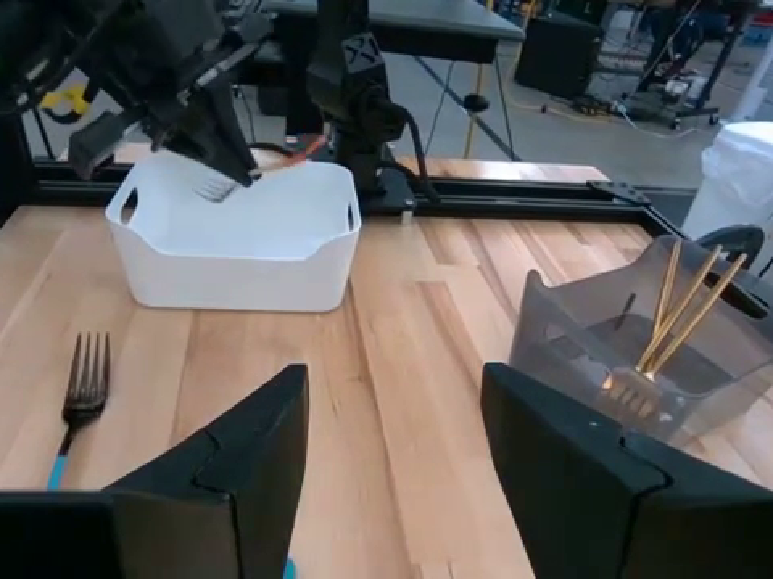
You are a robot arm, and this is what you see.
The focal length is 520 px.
Q: The distance from the gripper fingertips to the blue handle located at <62, 459> is what? Answer in a sentence.
A: Measured from the fingertips, the blue handle located at <62, 459> is 0.282 metres away.
Q: What's the straight-line gap from fingertip to the dark fork? Answer in a sentence.
A: From the fingertips, the distance to the dark fork comes to 0.323 metres.
